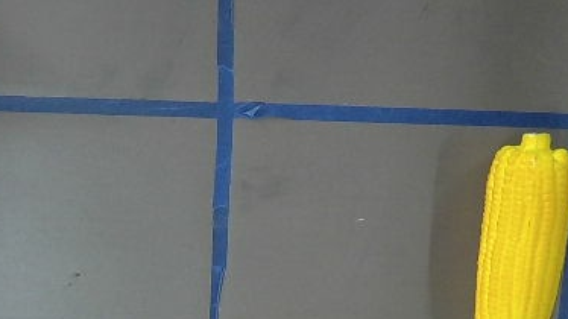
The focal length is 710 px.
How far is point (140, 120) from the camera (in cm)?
44.5
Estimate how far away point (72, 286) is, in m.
0.47
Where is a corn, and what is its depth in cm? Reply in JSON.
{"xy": [530, 176], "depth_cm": 41.5}
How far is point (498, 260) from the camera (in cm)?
43.4
